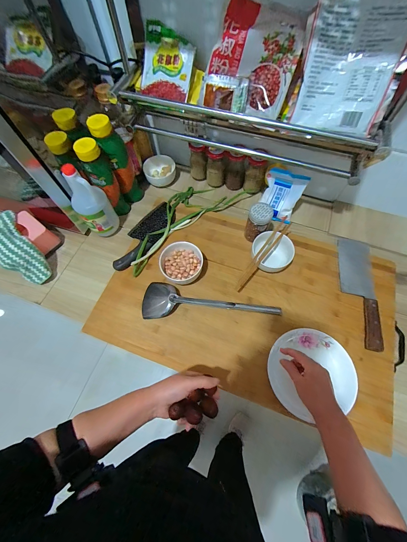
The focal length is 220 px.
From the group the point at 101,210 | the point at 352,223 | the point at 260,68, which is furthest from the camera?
the point at 352,223

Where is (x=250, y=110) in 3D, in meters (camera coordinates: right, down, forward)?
(0.098, -0.337, 0.471)

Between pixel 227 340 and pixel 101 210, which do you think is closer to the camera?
pixel 227 340

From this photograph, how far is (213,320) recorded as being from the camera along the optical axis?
539 millimetres

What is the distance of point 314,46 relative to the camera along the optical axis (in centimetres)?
38.0

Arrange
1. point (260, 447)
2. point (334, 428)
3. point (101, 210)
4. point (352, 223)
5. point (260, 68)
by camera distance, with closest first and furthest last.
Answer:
1. point (334, 428)
2. point (260, 68)
3. point (101, 210)
4. point (352, 223)
5. point (260, 447)

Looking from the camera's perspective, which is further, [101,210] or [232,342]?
[101,210]

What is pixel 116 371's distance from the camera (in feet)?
3.90

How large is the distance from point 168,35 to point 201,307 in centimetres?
59.6

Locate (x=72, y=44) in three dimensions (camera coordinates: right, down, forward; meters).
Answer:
(-0.317, -0.548, 0.542)

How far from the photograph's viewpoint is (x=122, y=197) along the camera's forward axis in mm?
663

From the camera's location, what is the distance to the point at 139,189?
0.71m

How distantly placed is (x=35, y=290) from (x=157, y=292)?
412mm

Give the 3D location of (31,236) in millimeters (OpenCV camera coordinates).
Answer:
(-455, -91, 596)

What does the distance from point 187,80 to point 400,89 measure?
1.319 feet

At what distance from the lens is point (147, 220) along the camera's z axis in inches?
25.95

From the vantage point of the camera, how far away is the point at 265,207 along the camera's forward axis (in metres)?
0.56

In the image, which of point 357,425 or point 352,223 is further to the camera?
point 352,223

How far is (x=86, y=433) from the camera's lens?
0.31 metres

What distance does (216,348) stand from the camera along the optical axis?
1.683 feet

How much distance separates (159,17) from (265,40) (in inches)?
9.40

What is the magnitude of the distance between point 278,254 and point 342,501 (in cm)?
44.7

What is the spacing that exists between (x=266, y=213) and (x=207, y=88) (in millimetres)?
290
